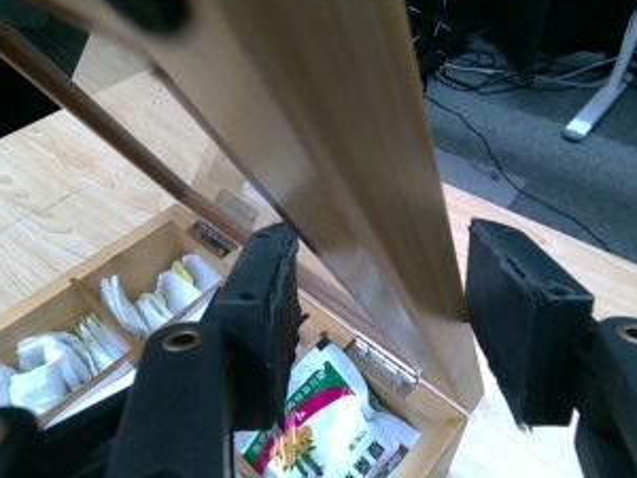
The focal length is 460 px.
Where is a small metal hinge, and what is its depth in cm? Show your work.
Pixel: (372, 360)
Edges: (349, 346), (413, 388)
Span in the image = √((413 − 349)² + (388 − 346)²) = 77 px
True span ≈ 3.7 cm
Depth = focal length × true span / span in the image = 460 × 3.7 / 77 = 22.1 cm
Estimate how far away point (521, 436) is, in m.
0.271
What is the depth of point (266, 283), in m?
0.076
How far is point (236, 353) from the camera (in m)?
0.071
